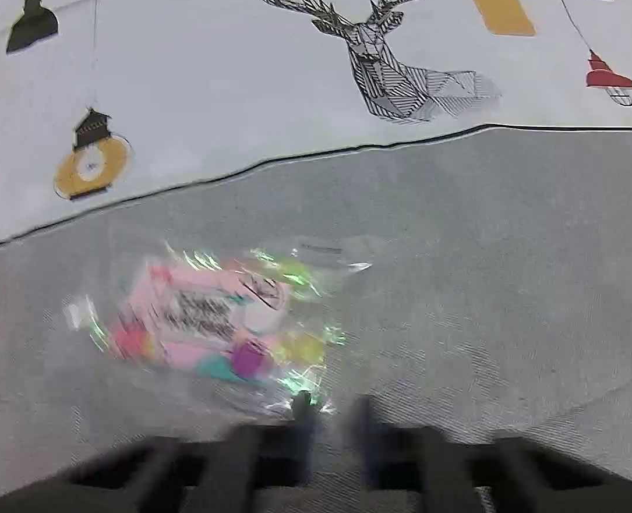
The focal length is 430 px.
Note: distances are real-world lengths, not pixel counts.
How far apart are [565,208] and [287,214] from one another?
16.5 cm

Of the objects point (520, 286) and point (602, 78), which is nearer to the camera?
point (520, 286)

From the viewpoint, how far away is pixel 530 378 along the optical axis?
0.514 ft

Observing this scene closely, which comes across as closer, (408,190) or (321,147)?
(408,190)

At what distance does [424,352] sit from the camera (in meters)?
0.170

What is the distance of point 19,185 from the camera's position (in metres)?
0.279

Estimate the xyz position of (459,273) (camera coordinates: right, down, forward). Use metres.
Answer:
(0.068, 0.007, 0.200)

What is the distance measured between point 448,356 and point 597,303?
87mm

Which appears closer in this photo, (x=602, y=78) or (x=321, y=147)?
(x=321, y=147)

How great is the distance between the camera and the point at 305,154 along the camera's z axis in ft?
0.917

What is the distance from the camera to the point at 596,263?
198 mm

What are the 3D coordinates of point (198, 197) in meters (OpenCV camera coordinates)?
(-0.071, -0.037, 0.258)

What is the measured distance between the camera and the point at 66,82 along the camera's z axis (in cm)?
30.1

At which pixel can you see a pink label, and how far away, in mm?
(214,314), 170 mm

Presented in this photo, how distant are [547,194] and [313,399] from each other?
19.5cm

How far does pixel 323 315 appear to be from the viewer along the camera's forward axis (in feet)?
0.599

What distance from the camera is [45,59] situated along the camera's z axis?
302mm
